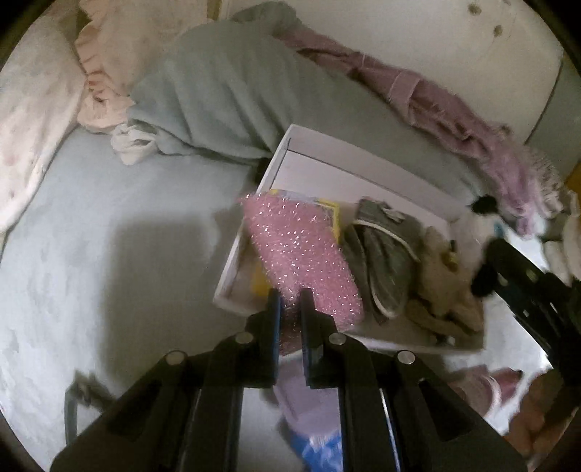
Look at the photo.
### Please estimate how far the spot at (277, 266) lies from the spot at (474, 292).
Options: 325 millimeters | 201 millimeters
201 millimeters

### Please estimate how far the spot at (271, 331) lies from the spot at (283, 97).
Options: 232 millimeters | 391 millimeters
232 millimeters

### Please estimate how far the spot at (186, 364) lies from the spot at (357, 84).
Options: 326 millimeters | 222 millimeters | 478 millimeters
326 millimeters

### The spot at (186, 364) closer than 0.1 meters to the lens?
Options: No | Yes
Yes

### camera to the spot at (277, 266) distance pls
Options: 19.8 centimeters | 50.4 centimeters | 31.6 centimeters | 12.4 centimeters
12.4 centimeters

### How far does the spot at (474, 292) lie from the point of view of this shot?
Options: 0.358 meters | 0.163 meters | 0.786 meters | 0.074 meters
0.163 meters

